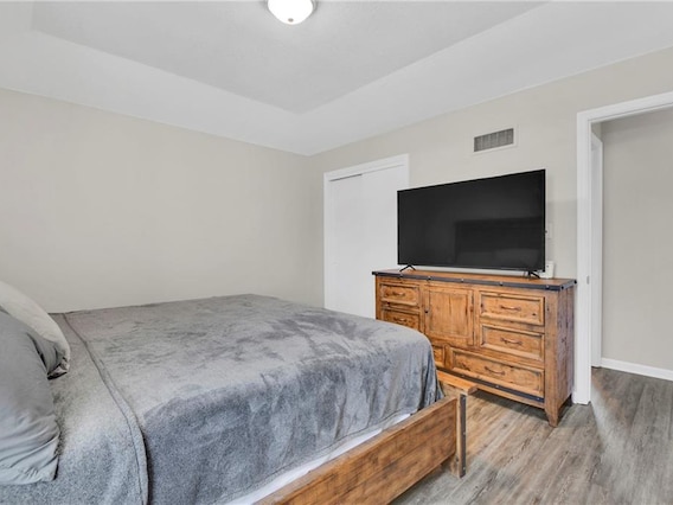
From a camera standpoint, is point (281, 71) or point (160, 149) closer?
point (281, 71)

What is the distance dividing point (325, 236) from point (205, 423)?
147 inches

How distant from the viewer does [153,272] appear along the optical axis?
137 inches

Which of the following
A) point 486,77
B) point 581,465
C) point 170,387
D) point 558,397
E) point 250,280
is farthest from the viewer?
point 250,280

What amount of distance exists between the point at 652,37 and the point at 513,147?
3.34ft

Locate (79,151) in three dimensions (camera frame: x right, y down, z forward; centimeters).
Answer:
(-225, -89, 306)

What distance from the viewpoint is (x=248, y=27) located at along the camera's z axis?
232cm

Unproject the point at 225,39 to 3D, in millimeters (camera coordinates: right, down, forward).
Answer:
(-784, -1509, 2458)

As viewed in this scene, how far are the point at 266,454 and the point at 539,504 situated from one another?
1371 mm

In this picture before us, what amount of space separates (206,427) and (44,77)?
3.14 m

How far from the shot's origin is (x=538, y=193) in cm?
254

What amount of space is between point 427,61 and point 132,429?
2.97 meters

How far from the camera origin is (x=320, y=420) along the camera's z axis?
4.36 feet

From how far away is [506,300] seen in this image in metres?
2.46

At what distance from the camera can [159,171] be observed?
350cm

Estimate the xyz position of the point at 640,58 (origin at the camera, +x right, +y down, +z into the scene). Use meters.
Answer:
(2.07, -1.32, 2.33)

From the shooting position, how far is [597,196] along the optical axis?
10.7 feet

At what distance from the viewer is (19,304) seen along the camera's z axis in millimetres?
1482

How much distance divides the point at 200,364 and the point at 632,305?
3.80 metres

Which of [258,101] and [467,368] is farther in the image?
[258,101]

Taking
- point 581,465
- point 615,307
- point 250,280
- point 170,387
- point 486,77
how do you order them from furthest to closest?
point 250,280 > point 615,307 > point 486,77 > point 581,465 > point 170,387

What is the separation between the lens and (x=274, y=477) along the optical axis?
120cm

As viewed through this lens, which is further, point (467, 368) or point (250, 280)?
point (250, 280)
